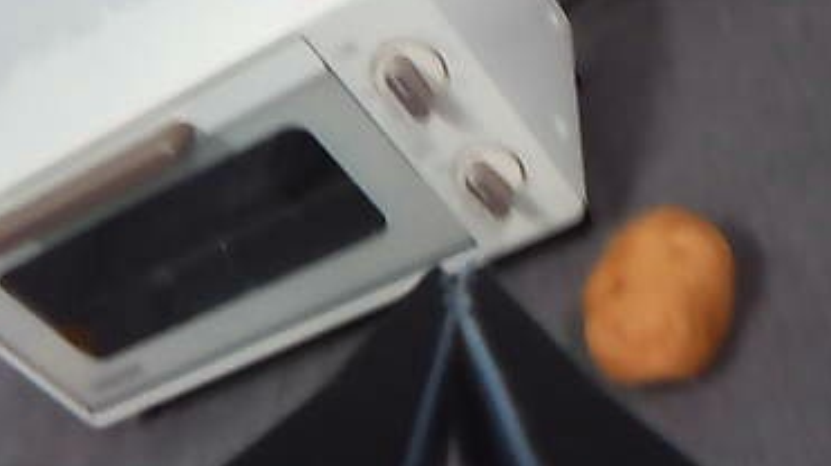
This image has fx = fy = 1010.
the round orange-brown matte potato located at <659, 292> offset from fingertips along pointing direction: 25.9 cm.
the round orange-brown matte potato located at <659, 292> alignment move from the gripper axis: 8.4 cm right; 16.5 cm down.
